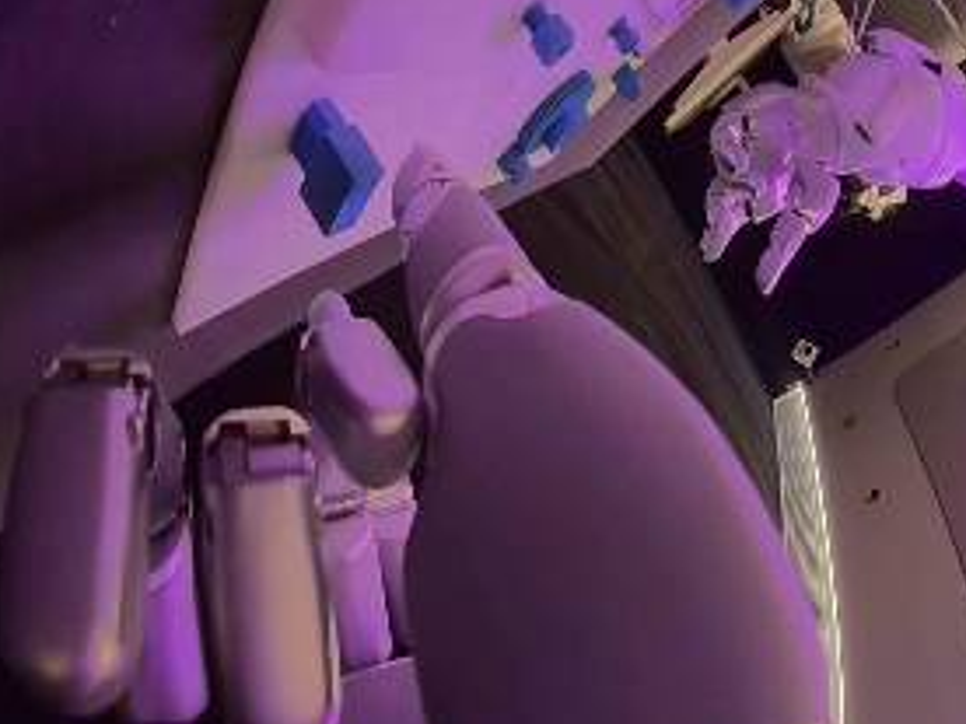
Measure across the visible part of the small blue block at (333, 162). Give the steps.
True span ~ 2.3 cm
Opposite edges: (301, 195), (363, 133)
Span in pixels = sqrt((363 - 301)**2 + (195 - 133)**2) = 88 px
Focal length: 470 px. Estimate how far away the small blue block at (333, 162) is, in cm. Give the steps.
Distance = focal length * true span / span in pixels = 470 * 2.3 / 88 = 12.3 cm
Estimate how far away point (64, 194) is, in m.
0.078
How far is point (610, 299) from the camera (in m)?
1.431
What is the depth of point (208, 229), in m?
0.129
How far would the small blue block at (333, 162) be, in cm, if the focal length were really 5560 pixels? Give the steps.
Distance = focal length * true span / span in pixels = 5560 * 2.3 / 88 = 145.3 cm
